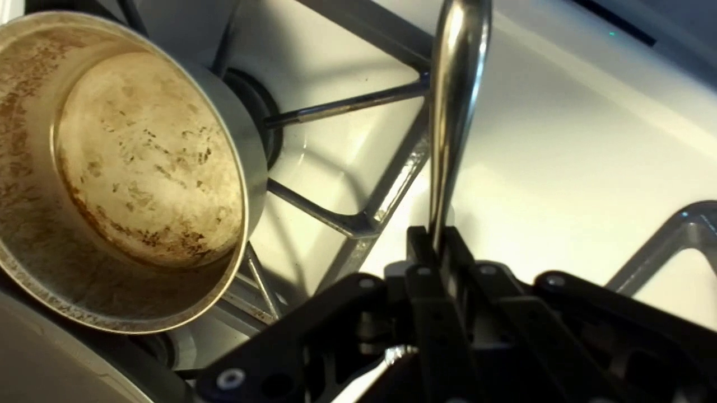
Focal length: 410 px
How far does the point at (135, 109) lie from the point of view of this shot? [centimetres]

25.0

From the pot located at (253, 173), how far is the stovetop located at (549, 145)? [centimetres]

17.1

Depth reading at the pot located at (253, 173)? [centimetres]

21.6

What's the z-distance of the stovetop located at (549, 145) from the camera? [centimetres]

24.3

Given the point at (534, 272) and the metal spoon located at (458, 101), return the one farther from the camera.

point at (534, 272)

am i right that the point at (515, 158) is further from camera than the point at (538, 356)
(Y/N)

Y

